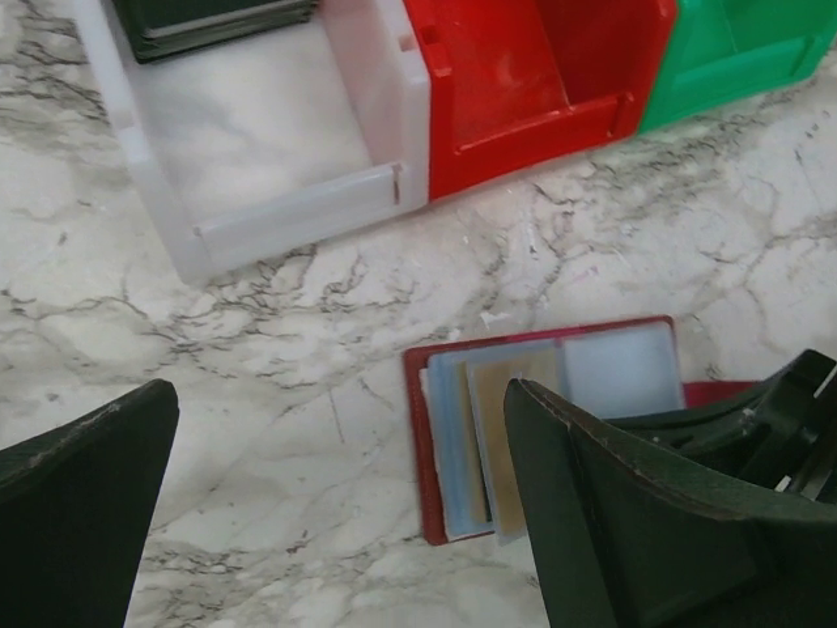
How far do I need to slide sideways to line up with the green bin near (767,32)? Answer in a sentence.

Seen from the wrist camera, the green bin near (767,32) is offset from the fingertips by 236 mm right.

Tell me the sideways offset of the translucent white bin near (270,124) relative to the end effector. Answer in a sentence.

To line the gripper up with the translucent white bin near (270,124), it needs to move 42 mm left.

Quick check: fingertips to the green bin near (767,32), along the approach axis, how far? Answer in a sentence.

Only counting the approach direction, the green bin near (767,32) is forward of the fingertip plane by 249 mm.

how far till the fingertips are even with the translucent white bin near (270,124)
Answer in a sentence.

The axial distance from the jaws to the translucent white bin near (270,124) is 178 mm.

